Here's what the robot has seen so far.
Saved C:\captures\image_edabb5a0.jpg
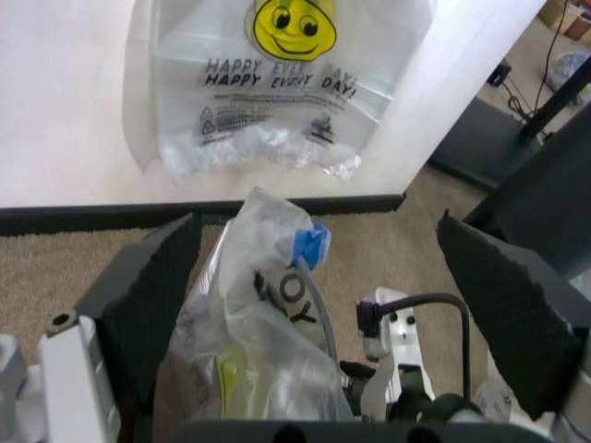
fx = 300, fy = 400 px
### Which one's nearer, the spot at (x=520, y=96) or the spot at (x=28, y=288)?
Between the spot at (x=520, y=96) and the spot at (x=28, y=288), the one that comes first in depth is the spot at (x=28, y=288).

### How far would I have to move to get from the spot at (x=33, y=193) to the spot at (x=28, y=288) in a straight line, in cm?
The distance of the spot at (x=33, y=193) from the spot at (x=28, y=288) is about 11.3 centimetres.

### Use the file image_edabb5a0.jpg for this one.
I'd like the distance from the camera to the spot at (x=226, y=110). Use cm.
The camera sees the spot at (x=226, y=110) at a depth of 40.9 centimetres.

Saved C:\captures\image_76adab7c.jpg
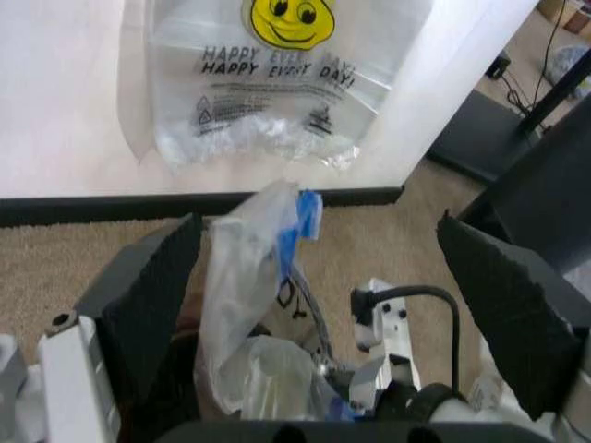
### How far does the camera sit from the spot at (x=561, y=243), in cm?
The spot at (x=561, y=243) sits 65.5 centimetres from the camera.

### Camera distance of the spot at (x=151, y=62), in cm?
The range from the camera to the spot at (x=151, y=62) is 31.7 centimetres.

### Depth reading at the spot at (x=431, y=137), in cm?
In this image, the depth of the spot at (x=431, y=137) is roughly 72.8 centimetres.

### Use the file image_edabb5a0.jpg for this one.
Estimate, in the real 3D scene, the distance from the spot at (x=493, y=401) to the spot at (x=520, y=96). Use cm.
The spot at (x=493, y=401) and the spot at (x=520, y=96) sit about 158.1 centimetres from each other.

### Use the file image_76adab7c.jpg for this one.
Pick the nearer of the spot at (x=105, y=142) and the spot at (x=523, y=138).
Between the spot at (x=105, y=142) and the spot at (x=523, y=138), the lens is nearest to the spot at (x=105, y=142).

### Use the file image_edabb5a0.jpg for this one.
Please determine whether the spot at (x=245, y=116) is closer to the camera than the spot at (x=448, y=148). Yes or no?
yes

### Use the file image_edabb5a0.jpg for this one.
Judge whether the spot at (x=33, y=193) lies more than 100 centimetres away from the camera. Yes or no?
no

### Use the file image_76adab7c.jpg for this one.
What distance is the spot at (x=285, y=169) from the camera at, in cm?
The z-distance from the camera to the spot at (x=285, y=169) is 62.7 centimetres.

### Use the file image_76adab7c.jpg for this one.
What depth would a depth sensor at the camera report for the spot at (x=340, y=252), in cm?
The camera is separated from the spot at (x=340, y=252) by 72.8 centimetres.

